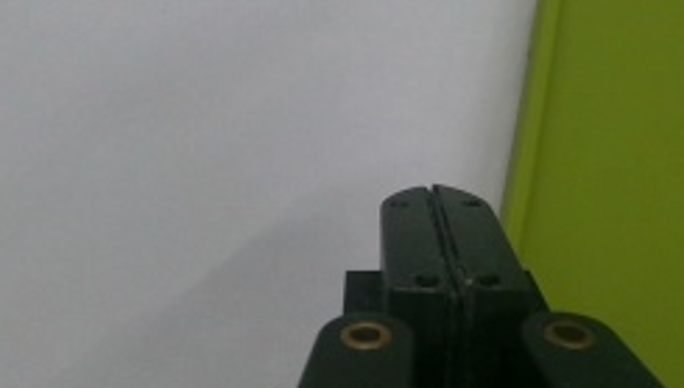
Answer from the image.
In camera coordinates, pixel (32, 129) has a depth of 144 mm.
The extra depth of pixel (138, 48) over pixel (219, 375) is 37 mm.
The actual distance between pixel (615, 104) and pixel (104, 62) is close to 124 mm.
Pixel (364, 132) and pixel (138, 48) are 61 mm apart.
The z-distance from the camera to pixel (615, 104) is 142 mm.
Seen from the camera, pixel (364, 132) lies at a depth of 142 mm.
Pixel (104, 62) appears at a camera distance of 152 mm.
